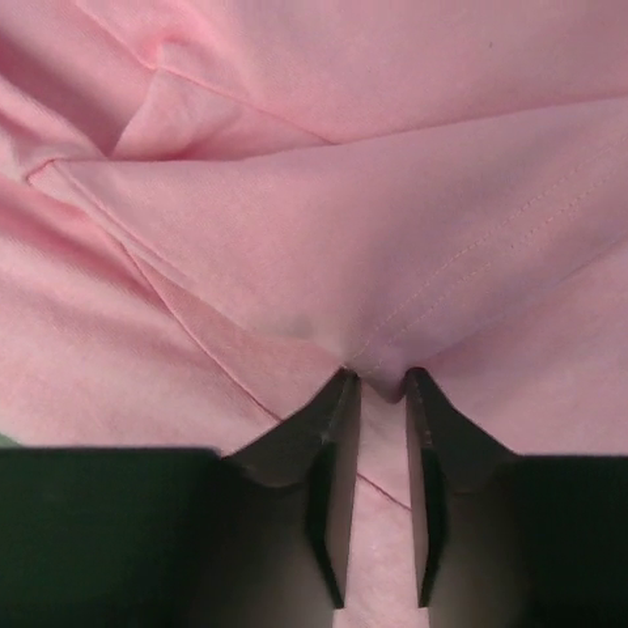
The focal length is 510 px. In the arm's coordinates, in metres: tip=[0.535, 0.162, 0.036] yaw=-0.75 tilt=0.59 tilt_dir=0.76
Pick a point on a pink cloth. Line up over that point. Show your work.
Pink cloth: pixel (538, 202)
Spot straight below the gripper: (380, 375)
Offset right in the picture: about 0.043 m
Offset up in the picture: about 0.049 m
Picture right, in the arm's axes = (cos(yaw), sin(yaw)) = (cos(-0.75), sin(-0.75)) = (0.732, -0.682)
Picture up, in the arm's axes = (-sin(yaw), cos(yaw)) = (0.682, 0.732)
Move = offset right * picture right + offset up * picture up = 0.043 * (0.732, -0.682) + 0.049 * (0.682, 0.732) = (0.065, 0.007) m
New position = tip + move = (0.535, 0.162) + (0.065, 0.007) = (0.600, 0.169) m
Length of the move = sqrt(0.065^2 + 0.007^2) = 0.065 m
Already lined up (within 0.02 m)? 0.065 >= 0.02, so no
